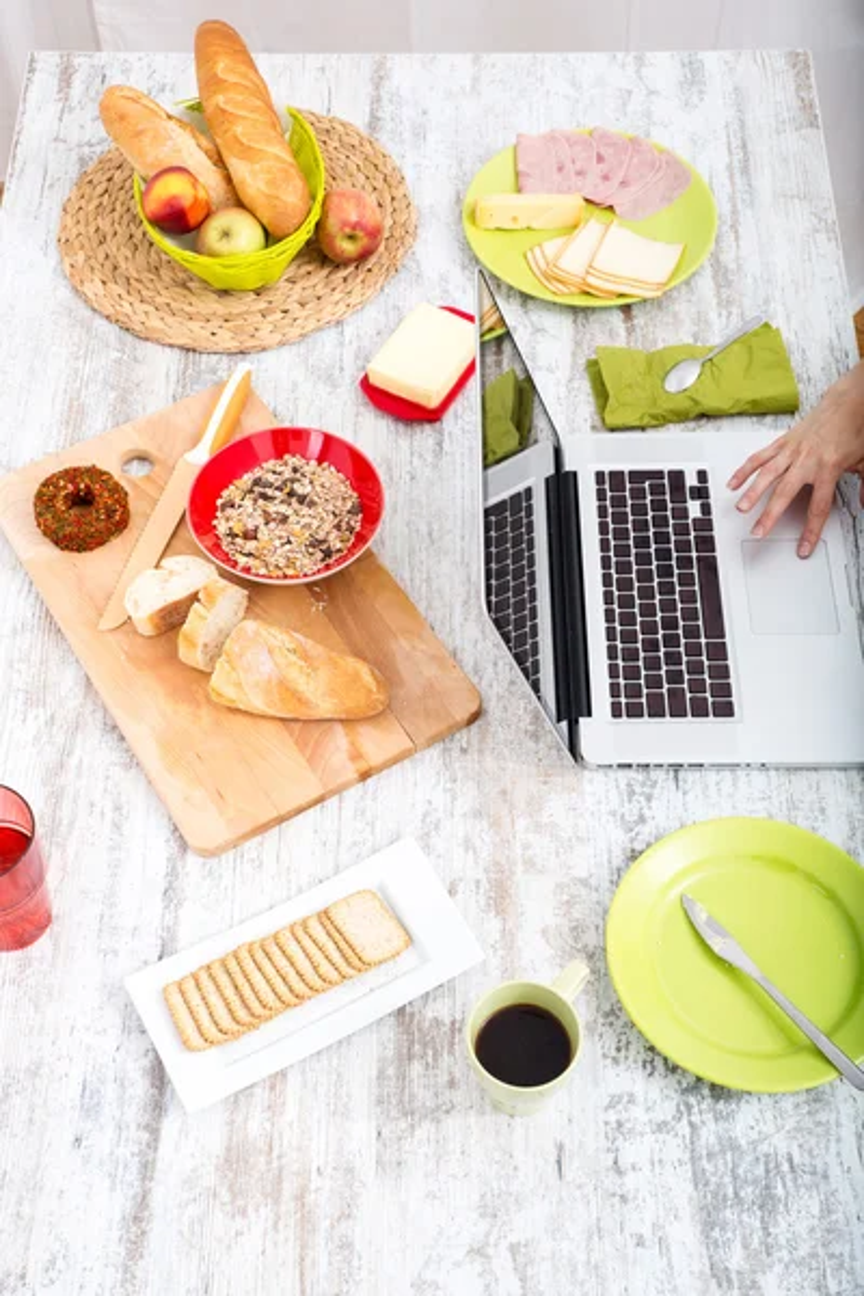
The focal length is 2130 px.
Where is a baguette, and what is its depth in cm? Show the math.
Pixel: (249, 130)
Opposite edges: (204, 22), (290, 232)
Span in the image = √((290 - 204)² + (232 - 22)²) = 227 px
True span ≈ 21.6 cm
Distance from the camera = focal length × true span / span in the image = 2130 × 21.6 / 227 = 202.7 cm
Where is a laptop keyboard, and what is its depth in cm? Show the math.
Pixel: (662, 597)
Opposite edges: (649, 469), (677, 718)
Span in the image = √((677 - 649)² + (718 - 469)²) = 251 px
True span ≈ 21.7 cm
Distance from the camera = focal length × true span / span in the image = 2130 × 21.7 / 251 = 184.1 cm
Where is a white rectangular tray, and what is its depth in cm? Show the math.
Pixel: (325, 1009)
Opposite edges: (160, 1057), (454, 906)
Span in the image = √((454 - 160)² + (1057 - 906)²) = 331 px
True span ≈ 25.8 cm
Distance from the camera = focal length × true span / span in the image = 2130 × 25.8 / 331 = 166.0 cm
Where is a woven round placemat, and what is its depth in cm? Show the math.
Pixel: (227, 314)
Opposite edges: (68, 275), (413, 236)
Span in the image = √((413 - 68)² + (275 - 236)²) = 347 px
True span ≈ 34.1 cm
Distance from the camera = focal length × true span / span in the image = 2130 × 34.1 / 347 = 209.3 cm
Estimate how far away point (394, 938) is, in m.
1.673
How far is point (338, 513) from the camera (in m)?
1.890
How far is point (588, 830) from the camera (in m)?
1.751
